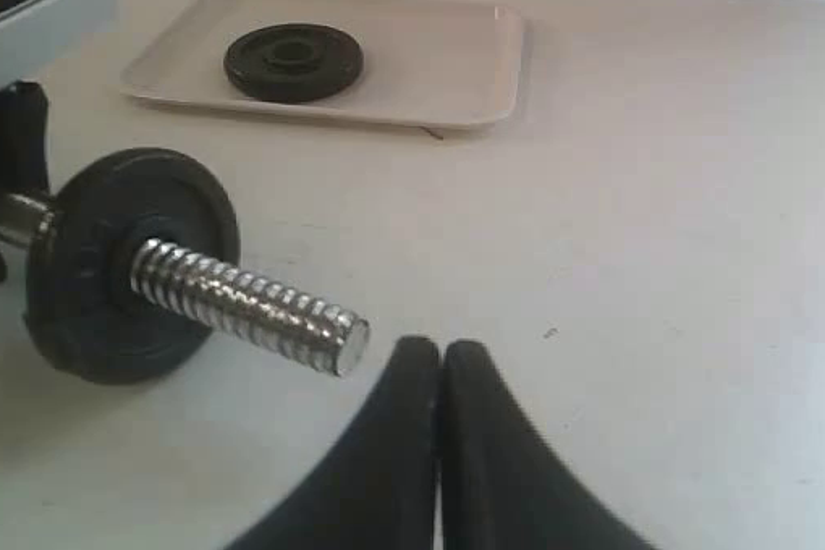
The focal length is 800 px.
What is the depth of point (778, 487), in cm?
28.2
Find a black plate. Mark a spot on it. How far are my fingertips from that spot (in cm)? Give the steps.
Where the fingertips would meet: at (437, 387), depth ~ 12.0 cm
Black plate: at (293, 63), depth ~ 52.7 cm
Ahead = object depth - fingertip depth = 52.7 - 12.0 = 40.7 cm
Right of the fingertips ~ -9.7 cm
Down from the fingertips ~ -10.6 cm
Straight-line distance = sqrt(ahead**2 + right**2 + down**2) = sqrt(40.7**2 + (-9.7)**2 + (-10.6)**2) = 43.2 cm
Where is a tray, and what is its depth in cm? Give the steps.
Pixel: (484, 68)
Edge pixels: (152, 43), (520, 70)
Size in the image = sqrt((520 - 152)**2 + (70 - 43)**2) = 369 px
Physical size ~ 26.2 cm
Distance from the camera = focal length * physical size / size in the image = 800 * 26.2 / 369 = 56.8 cm
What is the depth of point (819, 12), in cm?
63.2
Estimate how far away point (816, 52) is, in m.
0.572
